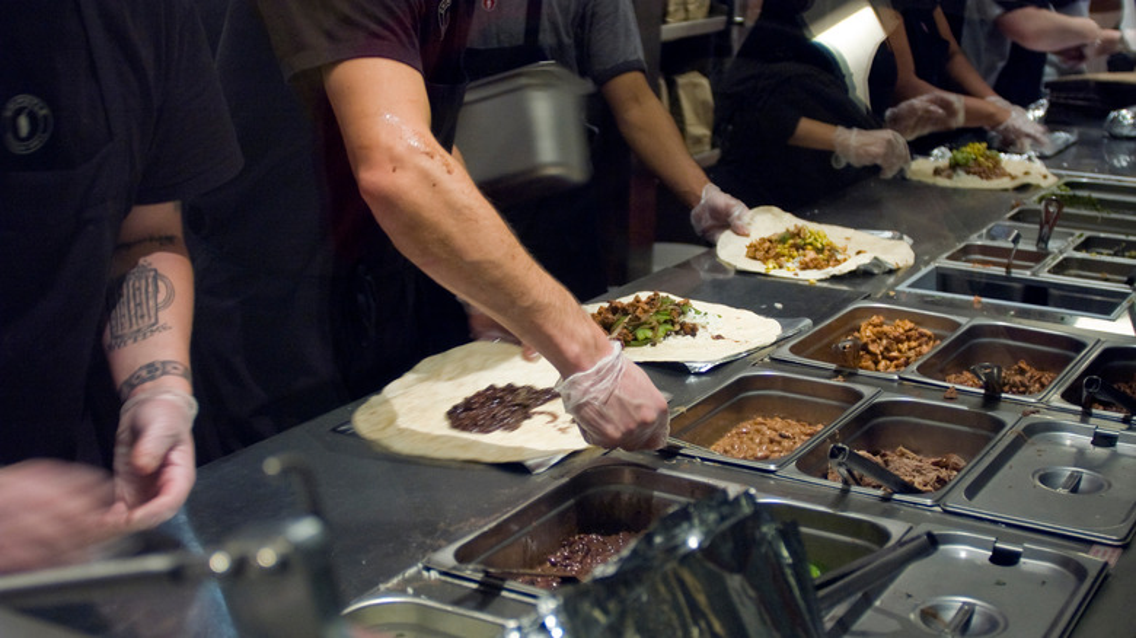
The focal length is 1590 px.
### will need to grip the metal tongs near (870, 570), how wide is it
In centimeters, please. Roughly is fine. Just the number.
3

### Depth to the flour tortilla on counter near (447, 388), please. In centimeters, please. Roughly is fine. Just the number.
246

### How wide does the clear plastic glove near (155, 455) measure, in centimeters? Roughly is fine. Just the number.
10

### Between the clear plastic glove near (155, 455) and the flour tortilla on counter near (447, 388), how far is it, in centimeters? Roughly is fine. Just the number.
60

